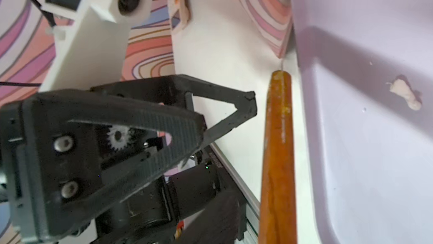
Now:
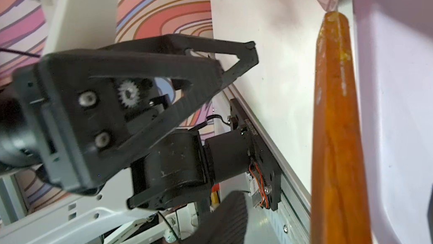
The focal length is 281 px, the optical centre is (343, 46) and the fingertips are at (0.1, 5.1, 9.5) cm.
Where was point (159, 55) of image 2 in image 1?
[145, 103]
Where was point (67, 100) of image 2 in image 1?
[42, 143]
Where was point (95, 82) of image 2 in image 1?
[76, 126]
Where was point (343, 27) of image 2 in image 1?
[286, 84]
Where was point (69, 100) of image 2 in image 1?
[43, 143]
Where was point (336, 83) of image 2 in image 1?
[277, 133]
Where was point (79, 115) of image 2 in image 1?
[50, 160]
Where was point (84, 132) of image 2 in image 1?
[51, 180]
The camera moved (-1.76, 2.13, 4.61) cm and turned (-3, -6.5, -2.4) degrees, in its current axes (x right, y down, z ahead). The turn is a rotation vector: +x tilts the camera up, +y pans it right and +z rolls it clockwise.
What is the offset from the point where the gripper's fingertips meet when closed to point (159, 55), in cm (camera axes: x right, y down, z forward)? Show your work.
In image 1: (145, 103)
Lens distortion: small, but non-square pixels can throw off triangulation
Estimated depth ≈ 16.2 cm
Right of the camera = (x − centre x) × depth / focal length = (159 − 343) × 16.2 / 281 = -10.6 cm
Down from the camera = (y − centre y) × depth / focal length = (55 − 46) × 16.2 / 281 = 0.5 cm
From the fingertips = (right, down, depth) − fingertips = (-10.6, 0.5, 16.2) − (0.1, 5.1, 9.5) = (-10.7, -4.6, 6.7) cm
If I closed now, would that point be between the fingertips? no
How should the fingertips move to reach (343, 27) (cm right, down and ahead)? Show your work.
In image 1: (286, 84)
Lens distortion: small, but non-square pixels can throw off triangulation
Estimated depth ≈ 14.8 cm
Right of the camera = (x − centre x) × depth / focal length = (343 − 343) × 14.8 / 281 = 0.0 cm
Down from the camera = (y − centre y) × depth / focal length = (27 − 46) × 14.8 / 281 = -1.0 cm
From the fingertips = (right, down, depth) − fingertips = (0.0, -1.0, 14.8) − (0.1, 5.1, 9.5) = (-0.1, -6.1, 5.3) cm
If I closed now, would that point be between the fingertips? no
